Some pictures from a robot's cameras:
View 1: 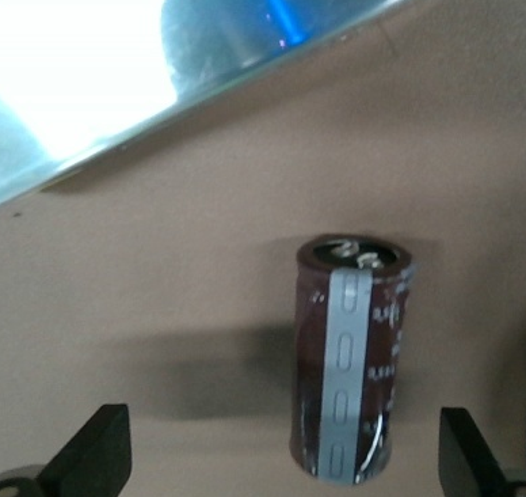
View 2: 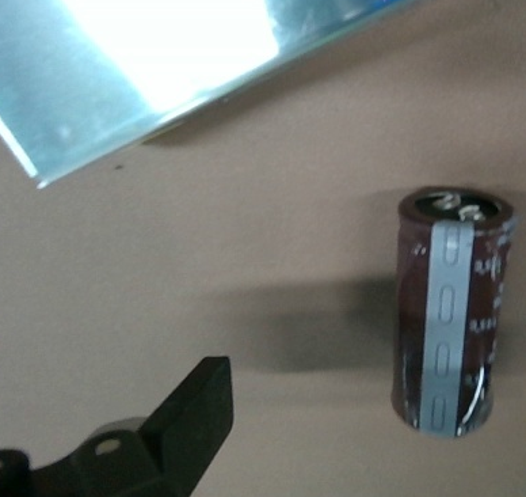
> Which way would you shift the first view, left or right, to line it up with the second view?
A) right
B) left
A)
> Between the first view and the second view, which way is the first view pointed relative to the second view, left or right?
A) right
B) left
A)
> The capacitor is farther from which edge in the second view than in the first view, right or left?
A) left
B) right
A)
